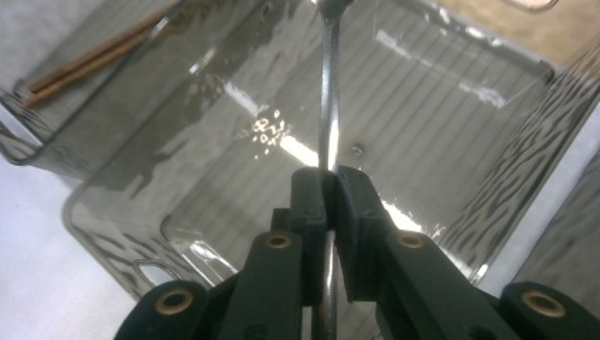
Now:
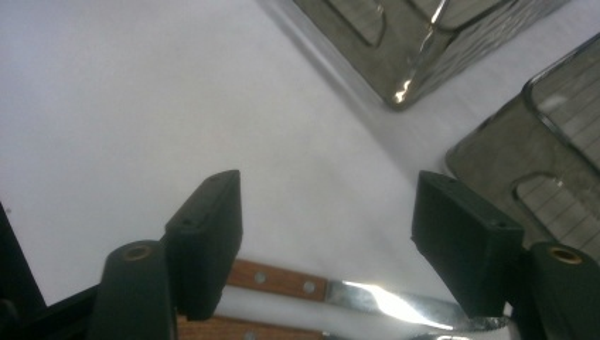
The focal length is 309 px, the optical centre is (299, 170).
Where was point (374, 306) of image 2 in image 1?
out of view
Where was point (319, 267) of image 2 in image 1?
out of view
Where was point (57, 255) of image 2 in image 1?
out of view
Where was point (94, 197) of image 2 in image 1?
out of view
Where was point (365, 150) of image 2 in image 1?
out of view
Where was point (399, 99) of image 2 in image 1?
out of view
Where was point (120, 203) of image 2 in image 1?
out of view
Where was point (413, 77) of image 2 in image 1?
out of view
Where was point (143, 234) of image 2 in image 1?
out of view
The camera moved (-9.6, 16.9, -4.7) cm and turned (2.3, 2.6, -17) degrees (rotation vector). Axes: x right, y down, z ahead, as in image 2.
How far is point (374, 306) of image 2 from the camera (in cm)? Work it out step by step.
In image 1: out of view, so can't triangulate
Depth: about 17.3 cm
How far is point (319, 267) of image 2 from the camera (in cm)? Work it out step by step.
In image 1: out of view, so can't triangulate
Depth: about 17.9 cm
